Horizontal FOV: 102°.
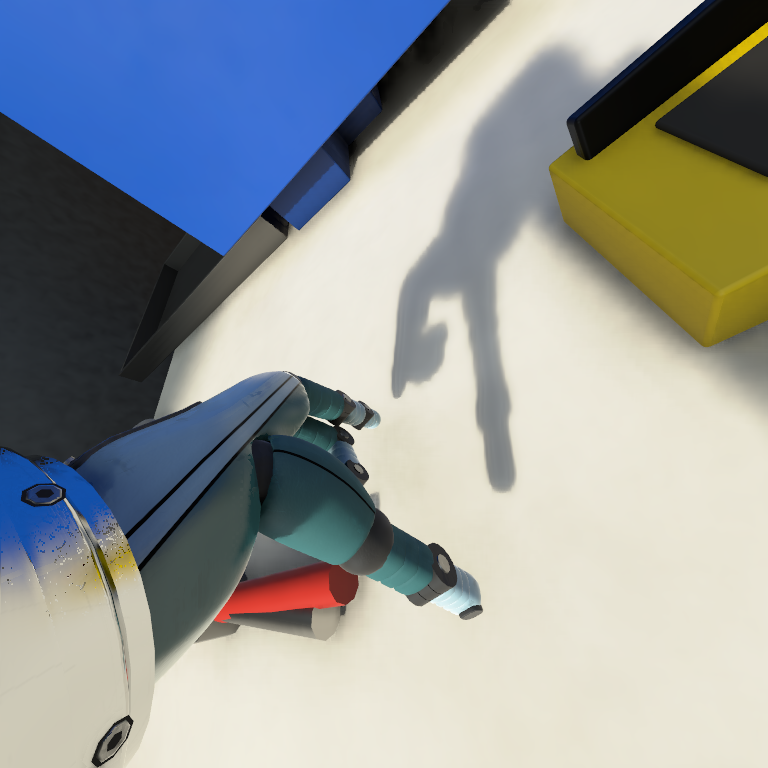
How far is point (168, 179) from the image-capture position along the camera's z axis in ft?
1.029

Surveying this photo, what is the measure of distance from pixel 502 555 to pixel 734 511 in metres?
0.079

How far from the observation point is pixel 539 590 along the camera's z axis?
0.405ft

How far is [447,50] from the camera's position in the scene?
0.337 m

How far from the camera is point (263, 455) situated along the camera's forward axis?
0.076 metres

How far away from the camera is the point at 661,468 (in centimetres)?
11.4

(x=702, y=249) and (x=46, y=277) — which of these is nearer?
(x=702, y=249)

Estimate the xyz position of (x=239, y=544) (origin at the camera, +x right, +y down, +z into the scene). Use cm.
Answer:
(-2.9, 3.3, 6.3)

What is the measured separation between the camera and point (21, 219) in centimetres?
146.1

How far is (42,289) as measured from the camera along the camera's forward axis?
1.422m

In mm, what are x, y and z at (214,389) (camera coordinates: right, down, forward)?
(-230, 7, 419)

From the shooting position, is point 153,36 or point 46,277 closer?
point 153,36

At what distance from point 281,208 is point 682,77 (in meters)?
0.389

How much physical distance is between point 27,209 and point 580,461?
243.3 cm

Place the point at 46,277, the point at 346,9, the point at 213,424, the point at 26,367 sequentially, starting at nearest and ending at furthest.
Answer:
the point at 213,424
the point at 346,9
the point at 26,367
the point at 46,277

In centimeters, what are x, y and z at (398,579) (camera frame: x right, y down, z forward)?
(0.4, 5.9, 9.2)

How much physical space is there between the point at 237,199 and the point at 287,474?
0.370m

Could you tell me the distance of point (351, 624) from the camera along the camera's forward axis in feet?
0.557

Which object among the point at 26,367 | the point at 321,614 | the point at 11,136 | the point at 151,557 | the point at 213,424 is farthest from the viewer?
the point at 11,136

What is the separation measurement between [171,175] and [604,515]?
0.441 meters

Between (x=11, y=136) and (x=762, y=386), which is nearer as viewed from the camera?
(x=762, y=386)

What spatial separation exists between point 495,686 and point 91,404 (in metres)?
1.881

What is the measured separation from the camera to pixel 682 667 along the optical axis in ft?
0.312
